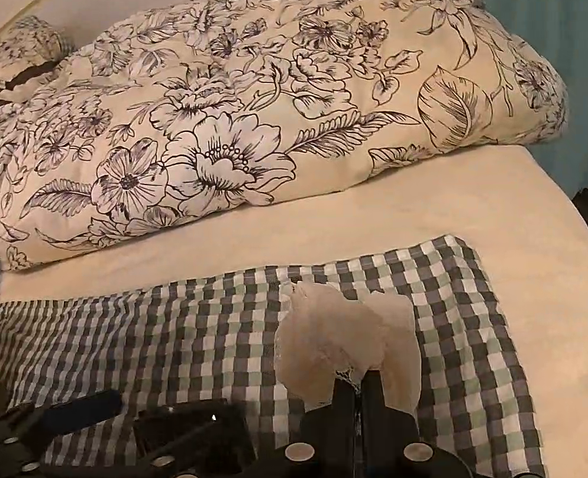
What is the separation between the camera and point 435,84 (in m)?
0.358

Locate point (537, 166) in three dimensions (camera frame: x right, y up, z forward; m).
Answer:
(0.286, 0.097, 0.364)

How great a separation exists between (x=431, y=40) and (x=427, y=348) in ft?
1.195

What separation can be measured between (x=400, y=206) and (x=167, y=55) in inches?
17.43

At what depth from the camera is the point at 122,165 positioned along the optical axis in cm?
38.1

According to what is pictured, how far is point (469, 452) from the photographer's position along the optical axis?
0.485 feet

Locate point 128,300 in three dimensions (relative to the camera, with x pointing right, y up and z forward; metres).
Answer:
(-0.159, -0.053, 0.320)

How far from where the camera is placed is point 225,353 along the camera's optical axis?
0.243 m

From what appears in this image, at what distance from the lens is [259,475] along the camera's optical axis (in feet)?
0.226

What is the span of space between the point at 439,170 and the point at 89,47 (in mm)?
622

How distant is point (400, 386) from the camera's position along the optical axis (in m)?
0.126

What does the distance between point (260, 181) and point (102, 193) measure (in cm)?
18.6

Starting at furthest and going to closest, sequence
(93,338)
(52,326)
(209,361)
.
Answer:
(52,326) → (93,338) → (209,361)

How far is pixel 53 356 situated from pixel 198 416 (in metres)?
0.215

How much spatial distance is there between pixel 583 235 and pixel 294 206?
0.953ft

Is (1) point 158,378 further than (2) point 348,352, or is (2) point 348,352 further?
(1) point 158,378

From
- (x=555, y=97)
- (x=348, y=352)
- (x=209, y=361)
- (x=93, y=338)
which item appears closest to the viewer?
(x=348, y=352)

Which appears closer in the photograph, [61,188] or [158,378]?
[158,378]

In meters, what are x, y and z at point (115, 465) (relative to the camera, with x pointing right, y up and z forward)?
(-0.133, -0.149, 0.198)

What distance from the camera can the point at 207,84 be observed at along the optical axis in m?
0.405

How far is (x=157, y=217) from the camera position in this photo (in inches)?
15.36

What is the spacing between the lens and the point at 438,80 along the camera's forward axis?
0.359 meters

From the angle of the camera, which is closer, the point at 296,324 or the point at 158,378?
the point at 296,324
